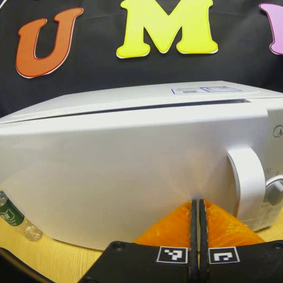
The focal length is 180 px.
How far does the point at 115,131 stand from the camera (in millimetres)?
119

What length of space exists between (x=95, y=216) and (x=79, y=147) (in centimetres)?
8.6

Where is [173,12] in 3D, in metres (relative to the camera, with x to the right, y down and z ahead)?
(0.061, -0.497, 0.442)

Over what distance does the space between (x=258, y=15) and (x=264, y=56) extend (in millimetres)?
214

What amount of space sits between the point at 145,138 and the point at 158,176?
35 mm

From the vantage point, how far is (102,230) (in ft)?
0.558

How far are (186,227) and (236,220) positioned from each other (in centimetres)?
3.3

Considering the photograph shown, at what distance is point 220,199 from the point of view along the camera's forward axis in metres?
0.138

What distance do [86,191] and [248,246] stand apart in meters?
0.128

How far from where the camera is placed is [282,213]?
21.0 cm

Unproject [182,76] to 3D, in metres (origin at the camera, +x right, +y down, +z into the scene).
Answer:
(0.126, -0.241, 0.521)

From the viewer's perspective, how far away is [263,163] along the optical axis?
0.129 m

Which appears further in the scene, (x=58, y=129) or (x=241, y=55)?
(x=241, y=55)

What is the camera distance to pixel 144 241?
0.295ft

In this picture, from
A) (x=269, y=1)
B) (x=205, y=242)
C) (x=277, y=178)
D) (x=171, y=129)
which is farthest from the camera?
(x=269, y=1)

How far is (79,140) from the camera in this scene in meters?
0.124

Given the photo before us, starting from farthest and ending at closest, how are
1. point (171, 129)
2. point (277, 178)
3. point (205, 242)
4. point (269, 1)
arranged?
point (269, 1), point (277, 178), point (171, 129), point (205, 242)

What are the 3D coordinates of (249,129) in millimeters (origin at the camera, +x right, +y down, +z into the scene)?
(78, -9, 109)

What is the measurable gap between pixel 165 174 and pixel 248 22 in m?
0.691

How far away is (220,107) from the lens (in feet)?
0.369

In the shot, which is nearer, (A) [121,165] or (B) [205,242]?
(B) [205,242]

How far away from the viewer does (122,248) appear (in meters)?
0.076

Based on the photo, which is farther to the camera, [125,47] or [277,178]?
[125,47]
